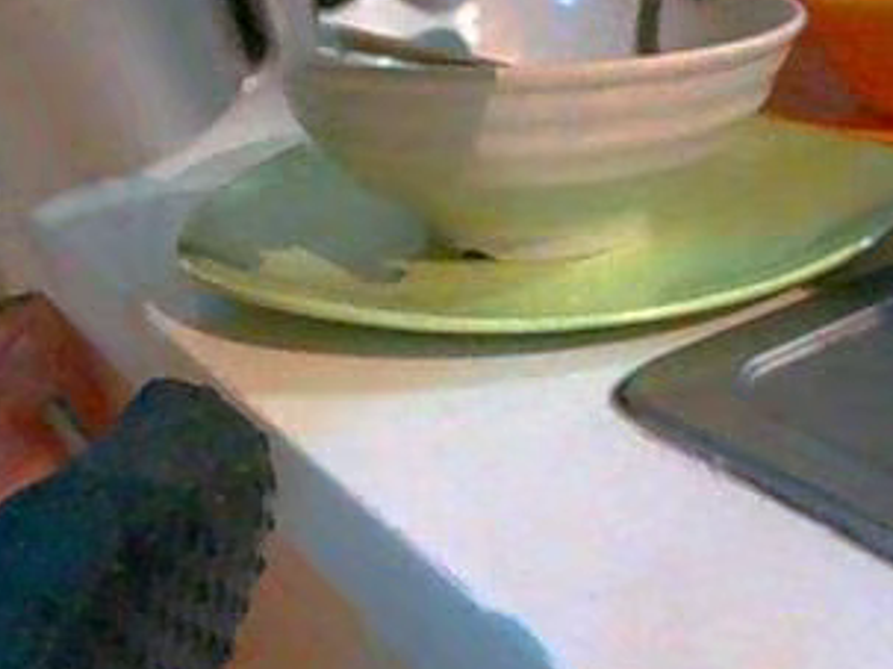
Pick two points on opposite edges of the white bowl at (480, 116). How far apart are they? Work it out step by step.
Physical size ≈ 11.7 cm
Edges: (299, 116), (744, 116)
Apparent size = 744 - 299 = 445 px
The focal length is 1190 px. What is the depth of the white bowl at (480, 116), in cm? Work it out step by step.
Depth = focal length * physical size / apparent size = 1190 * 11.7 / 445 = 31.3 cm
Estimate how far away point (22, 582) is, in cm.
6.8
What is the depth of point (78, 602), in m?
0.067
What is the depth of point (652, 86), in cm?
28.0
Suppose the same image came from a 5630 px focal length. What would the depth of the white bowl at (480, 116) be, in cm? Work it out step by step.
Depth = focal length * physical size / apparent size = 5630 * 11.7 / 445 = 148.0 cm
